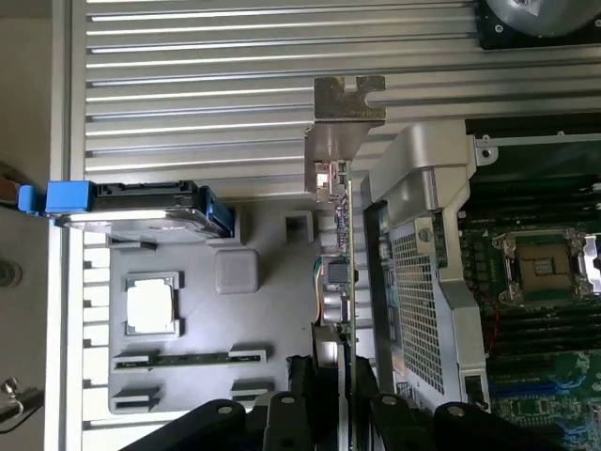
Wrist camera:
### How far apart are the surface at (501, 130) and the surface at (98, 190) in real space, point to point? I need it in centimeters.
26.4 centimeters

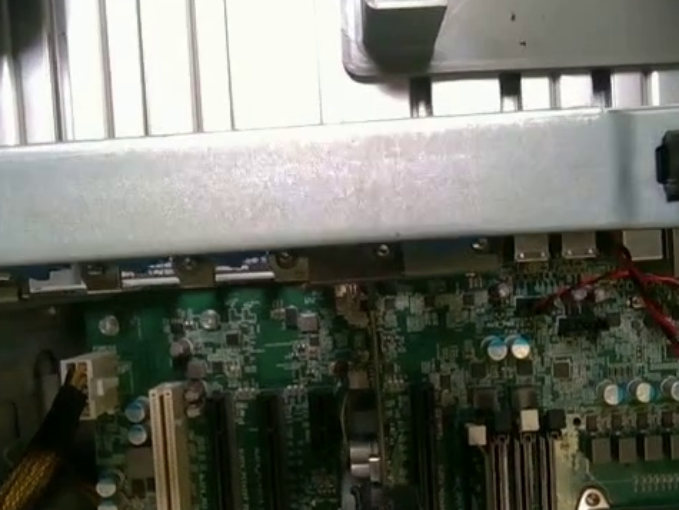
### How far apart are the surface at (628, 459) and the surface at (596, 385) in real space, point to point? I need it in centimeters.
3.1 centimeters

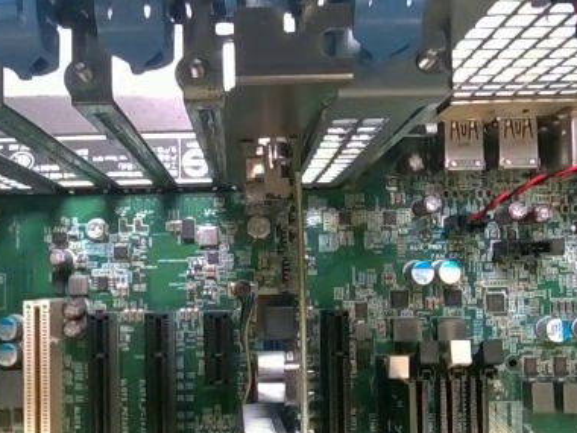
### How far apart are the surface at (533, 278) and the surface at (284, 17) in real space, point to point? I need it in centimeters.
15.5 centimeters

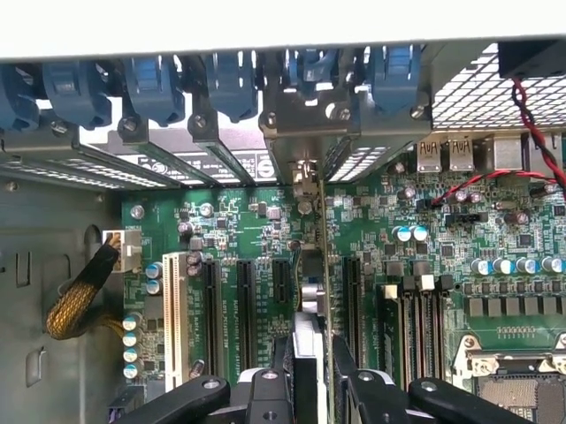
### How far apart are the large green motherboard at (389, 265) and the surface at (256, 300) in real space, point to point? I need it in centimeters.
8.1 centimeters

